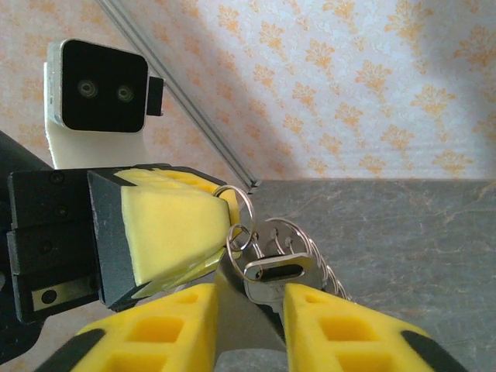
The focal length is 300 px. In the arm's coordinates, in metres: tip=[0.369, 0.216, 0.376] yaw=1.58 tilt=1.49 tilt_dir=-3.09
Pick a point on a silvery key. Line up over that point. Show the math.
Silvery key: pixel (279, 271)
Where the gripper would land: (252, 297)
Gap right in the picture ≈ 0.010 m
Gap up in the picture ≈ 0.007 m
Picture right, in the arm's axes = (cos(yaw), sin(yaw)) = (cos(1.58), sin(1.58)) = (-0.009, 1.000)
Picture up, in the arm's axes = (-sin(yaw), cos(yaw)) = (-1.000, -0.009)
Move = gap right · picture right + gap up · picture up = 0.010 · (-0.009, 1.000) + 0.007 · (-1.000, -0.009) = (-0.007, 0.010) m
Target = tip + move = (0.369, 0.216) + (-0.007, 0.010) = (0.362, 0.226) m
Distance to move = √((-0.007)² + 0.010²) = 0.012 m
Lined up before moving (within 0.02 m)? 0.012 < 0.02, so yes
